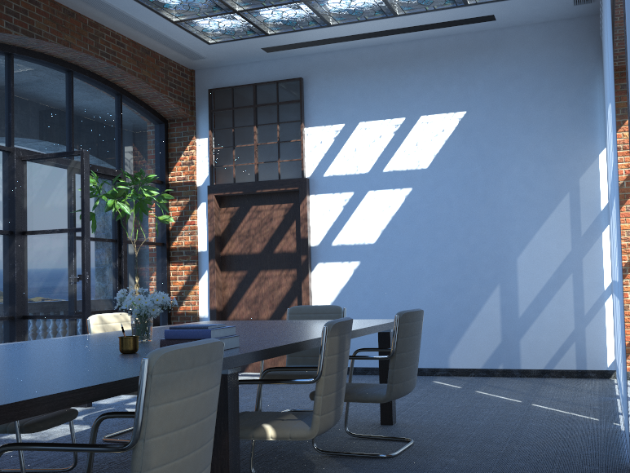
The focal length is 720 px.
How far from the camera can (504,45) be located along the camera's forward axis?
8259 mm

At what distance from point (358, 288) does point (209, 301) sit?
2064 millimetres

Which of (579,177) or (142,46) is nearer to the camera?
(579,177)

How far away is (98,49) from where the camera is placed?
799cm

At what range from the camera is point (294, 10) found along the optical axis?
7.74 metres

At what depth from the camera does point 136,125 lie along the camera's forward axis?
30.6 ft

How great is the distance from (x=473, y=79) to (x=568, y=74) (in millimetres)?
1057

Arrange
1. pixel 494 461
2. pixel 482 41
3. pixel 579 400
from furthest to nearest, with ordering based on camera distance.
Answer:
pixel 482 41 > pixel 579 400 > pixel 494 461

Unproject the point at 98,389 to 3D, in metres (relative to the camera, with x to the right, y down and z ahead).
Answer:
(-0.67, 0.47, 2.25)

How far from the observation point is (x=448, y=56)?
27.9 ft

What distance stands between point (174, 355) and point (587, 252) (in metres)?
6.53

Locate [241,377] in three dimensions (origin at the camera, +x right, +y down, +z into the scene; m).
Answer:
(-0.89, 1.72, 8.86)

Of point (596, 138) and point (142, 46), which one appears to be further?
point (142, 46)

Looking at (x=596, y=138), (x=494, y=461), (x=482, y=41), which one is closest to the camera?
(x=494, y=461)

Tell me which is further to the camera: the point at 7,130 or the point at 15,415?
the point at 7,130

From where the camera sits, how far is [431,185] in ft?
27.9

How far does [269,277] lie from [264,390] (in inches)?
76.6

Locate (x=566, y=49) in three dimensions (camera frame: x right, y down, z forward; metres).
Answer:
(2.81, -2.10, 8.00)

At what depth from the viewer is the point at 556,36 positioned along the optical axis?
805 cm

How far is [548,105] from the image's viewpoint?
804 centimetres

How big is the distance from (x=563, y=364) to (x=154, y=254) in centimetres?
526

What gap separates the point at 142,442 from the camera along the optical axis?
2.15 m

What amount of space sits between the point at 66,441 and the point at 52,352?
218 cm
